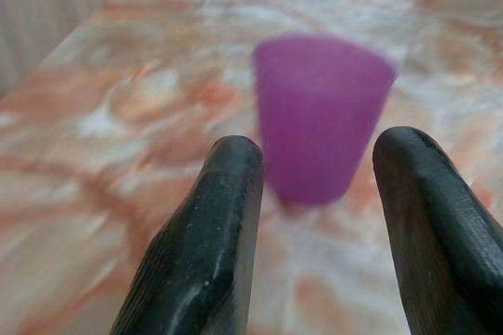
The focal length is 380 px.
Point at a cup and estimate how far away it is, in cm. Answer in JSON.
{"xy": [320, 130], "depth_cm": 18.4}
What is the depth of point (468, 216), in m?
0.07
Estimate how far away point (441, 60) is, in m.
0.45
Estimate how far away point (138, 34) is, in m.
0.44
